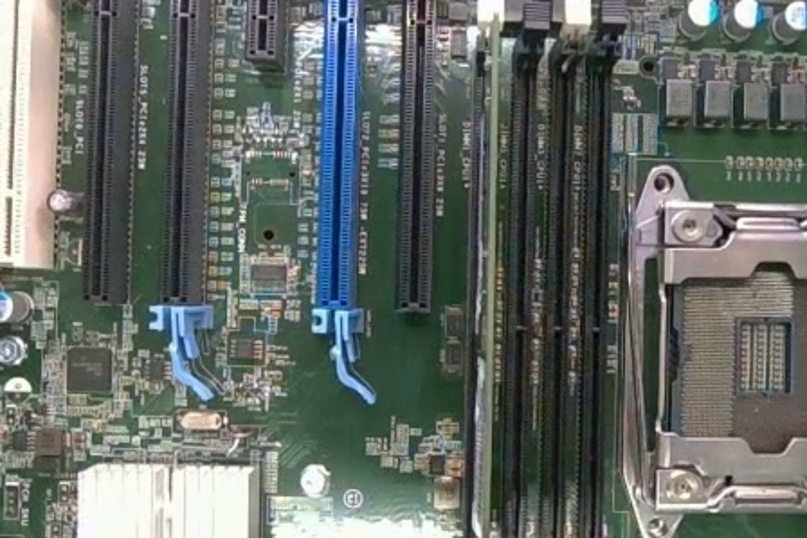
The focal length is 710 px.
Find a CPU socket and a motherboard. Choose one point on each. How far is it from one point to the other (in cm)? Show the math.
CPU socket: pixel (770, 394), depth ~ 19.4 cm
Motherboard: pixel (373, 218), depth ~ 19.4 cm
Difference across the image ~ 11.9 cm
Depth difference = 19.4 - 19.4 = 0.0 cm
Straight-line distance = sqrt(difference across the image**2 + depth difference**2) = sqrt(11.9**2 + 0.0**2) = 11.9 cm
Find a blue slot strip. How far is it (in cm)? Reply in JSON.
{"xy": [337, 317], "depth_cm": 18.3}
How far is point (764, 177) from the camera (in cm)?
19.7
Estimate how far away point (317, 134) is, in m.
0.195
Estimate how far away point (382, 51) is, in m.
0.195
